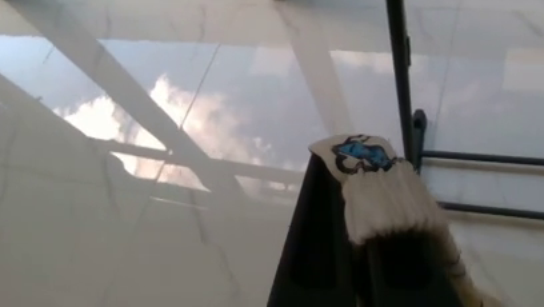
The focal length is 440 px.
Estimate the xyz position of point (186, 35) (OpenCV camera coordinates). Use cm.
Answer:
(-28.1, -39.1, 147.4)

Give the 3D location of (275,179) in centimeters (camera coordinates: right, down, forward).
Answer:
(1.1, 6.9, 116.3)

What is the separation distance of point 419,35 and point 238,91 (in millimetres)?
556

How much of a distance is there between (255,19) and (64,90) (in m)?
0.698

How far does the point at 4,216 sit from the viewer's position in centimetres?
138.8

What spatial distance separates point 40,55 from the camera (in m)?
1.665

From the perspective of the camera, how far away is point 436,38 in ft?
4.007

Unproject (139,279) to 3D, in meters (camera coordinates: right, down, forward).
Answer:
(-0.344, 0.330, 1.156)

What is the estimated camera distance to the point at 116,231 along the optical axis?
4.072 feet

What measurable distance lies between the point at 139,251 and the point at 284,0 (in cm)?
89.3

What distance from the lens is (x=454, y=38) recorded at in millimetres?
1204

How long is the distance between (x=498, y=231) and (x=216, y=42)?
0.995m

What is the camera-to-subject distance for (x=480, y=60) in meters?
1.153

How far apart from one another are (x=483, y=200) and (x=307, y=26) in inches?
29.13

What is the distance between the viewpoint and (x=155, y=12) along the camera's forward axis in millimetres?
1561

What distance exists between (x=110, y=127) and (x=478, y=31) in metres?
1.141

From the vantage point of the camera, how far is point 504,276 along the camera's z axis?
3.029 feet

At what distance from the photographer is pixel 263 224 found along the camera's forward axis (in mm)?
1120
